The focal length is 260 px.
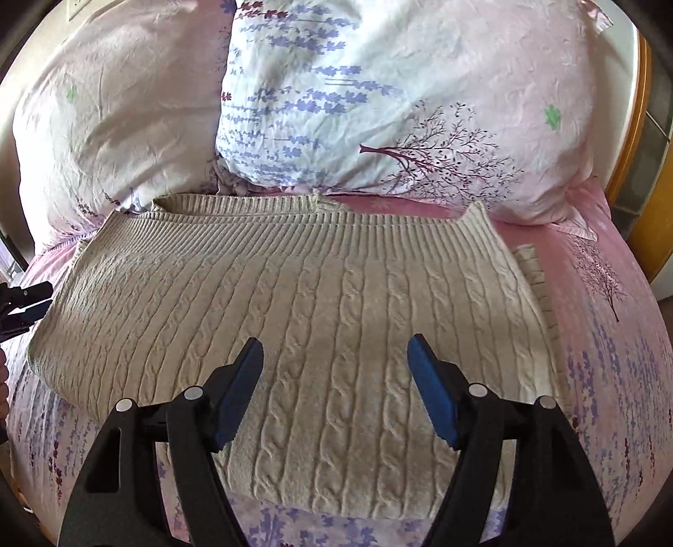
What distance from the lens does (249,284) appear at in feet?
0.53

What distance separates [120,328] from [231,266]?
9.9cm

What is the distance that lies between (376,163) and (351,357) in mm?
154

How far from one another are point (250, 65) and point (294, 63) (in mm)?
37

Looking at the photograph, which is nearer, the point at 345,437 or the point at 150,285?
the point at 345,437

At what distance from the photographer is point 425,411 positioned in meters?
0.11

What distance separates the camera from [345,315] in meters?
0.14

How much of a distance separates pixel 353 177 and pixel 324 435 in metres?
0.20

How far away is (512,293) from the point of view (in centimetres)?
14.4

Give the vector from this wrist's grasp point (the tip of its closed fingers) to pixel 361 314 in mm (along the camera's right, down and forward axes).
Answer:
(13, -13, 16)

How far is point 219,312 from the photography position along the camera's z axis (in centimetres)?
14.7

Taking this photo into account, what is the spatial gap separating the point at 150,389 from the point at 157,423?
0.245 feet

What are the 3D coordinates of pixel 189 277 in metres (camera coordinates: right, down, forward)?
(-0.107, 0.003, 0.168)

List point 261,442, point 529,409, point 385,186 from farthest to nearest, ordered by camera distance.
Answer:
point 385,186
point 261,442
point 529,409

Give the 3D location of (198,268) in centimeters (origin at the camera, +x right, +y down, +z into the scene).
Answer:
(-10.2, -0.4, 17.5)

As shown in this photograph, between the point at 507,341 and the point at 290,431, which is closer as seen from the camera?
the point at 290,431

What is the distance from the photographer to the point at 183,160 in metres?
0.21

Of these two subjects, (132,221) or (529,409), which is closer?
(529,409)

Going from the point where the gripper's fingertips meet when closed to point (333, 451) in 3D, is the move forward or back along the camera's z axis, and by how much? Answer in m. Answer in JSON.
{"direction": "back", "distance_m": 0.032}

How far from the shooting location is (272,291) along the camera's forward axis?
0.16 meters

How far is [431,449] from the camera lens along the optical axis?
0.10 meters

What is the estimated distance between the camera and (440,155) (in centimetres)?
18.0

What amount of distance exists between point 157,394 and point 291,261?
12.5cm

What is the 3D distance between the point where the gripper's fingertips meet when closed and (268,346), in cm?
3.7

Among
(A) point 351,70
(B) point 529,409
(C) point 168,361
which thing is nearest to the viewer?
(B) point 529,409

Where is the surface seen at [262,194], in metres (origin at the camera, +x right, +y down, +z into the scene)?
(-0.081, -0.087, 0.268)

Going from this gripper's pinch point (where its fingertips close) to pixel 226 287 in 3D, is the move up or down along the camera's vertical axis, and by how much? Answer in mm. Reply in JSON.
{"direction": "up", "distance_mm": 27}
